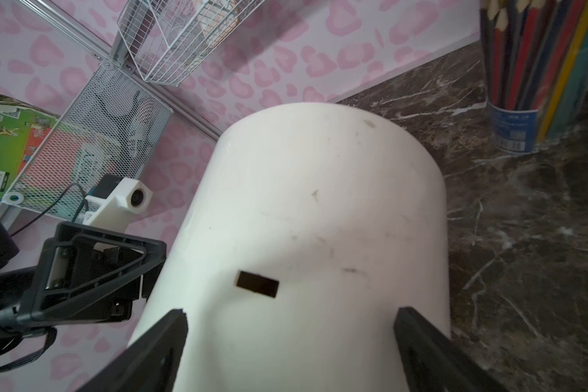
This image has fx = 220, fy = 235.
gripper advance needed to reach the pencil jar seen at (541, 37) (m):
0.124
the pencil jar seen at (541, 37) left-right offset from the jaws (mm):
right: 178
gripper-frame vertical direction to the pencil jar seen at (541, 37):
up
